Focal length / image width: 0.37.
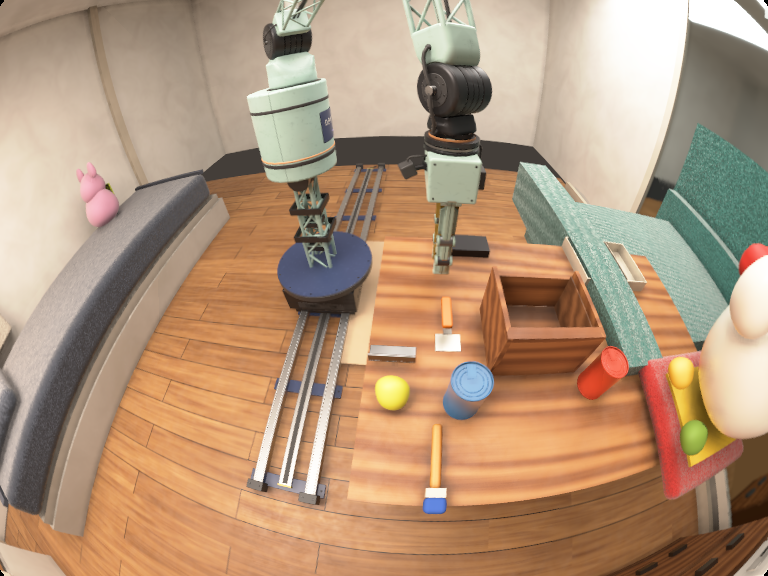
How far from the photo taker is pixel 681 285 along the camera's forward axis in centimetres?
63.5

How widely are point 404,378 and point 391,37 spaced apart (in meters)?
3.752

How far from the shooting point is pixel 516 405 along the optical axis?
419 millimetres

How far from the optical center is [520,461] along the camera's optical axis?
1.160 ft

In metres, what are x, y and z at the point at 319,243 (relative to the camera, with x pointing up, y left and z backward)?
(0.204, 0.295, -1.282)

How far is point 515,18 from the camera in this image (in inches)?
81.68

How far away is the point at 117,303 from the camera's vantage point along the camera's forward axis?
3.866 feet

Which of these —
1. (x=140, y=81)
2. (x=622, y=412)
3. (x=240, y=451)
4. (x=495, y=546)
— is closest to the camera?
(x=622, y=412)

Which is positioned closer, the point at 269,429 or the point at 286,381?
the point at 269,429

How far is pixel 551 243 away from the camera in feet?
2.531

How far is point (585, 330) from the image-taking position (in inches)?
14.56

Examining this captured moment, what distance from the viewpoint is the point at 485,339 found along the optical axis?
500 mm

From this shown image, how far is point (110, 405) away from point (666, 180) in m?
3.517

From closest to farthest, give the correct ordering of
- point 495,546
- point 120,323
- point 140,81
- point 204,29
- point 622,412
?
point 622,412 < point 495,546 < point 120,323 < point 140,81 < point 204,29

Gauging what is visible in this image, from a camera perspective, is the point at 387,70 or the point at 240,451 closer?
the point at 240,451

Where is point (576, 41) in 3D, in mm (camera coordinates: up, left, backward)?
(2489, -1944, -1651)

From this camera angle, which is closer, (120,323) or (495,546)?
(495,546)

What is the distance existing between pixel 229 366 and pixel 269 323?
328 millimetres

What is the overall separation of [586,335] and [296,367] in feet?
4.032

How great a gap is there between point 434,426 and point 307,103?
0.945 meters

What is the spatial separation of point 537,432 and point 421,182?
2.435 meters

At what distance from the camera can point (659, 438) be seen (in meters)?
0.296

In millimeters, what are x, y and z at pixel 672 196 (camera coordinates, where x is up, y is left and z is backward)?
(456, -1439, -858)
